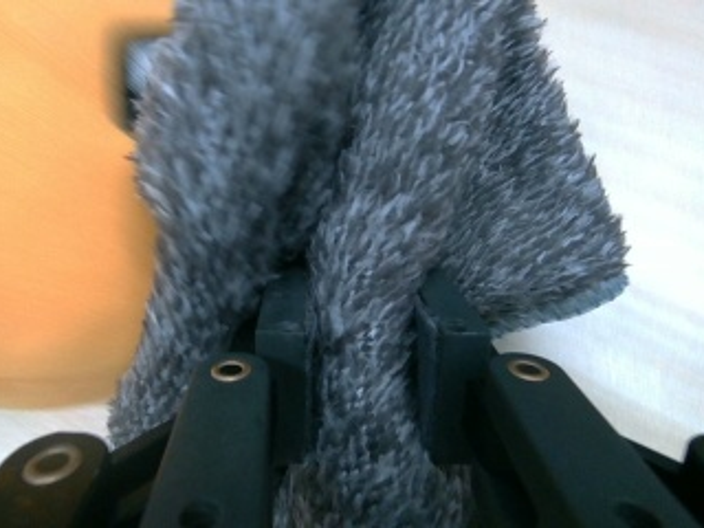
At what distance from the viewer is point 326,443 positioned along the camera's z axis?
8.0 cm

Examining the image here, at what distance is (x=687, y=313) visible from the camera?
160 mm

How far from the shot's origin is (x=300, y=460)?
0.256 feet

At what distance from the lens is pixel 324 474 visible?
80mm

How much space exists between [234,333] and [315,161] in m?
0.036

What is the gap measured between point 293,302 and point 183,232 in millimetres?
23

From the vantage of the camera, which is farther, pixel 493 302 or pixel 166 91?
pixel 493 302

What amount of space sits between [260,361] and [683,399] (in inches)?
5.47

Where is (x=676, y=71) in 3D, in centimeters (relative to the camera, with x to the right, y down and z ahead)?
(12.4, -7.4, 19.4)

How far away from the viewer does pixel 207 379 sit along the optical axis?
67 mm

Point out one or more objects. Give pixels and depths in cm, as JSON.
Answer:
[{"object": "limp cloth", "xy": [397, 221], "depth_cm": 8.6}]

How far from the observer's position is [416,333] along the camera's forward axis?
86mm

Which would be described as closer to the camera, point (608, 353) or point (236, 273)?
point (236, 273)

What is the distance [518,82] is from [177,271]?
3.36 inches

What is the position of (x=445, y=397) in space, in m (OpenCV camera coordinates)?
(0.015, 0.021, 0.077)

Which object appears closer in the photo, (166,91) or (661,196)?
(166,91)

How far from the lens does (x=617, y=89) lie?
0.627 ft

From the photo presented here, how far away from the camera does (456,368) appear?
0.076 metres
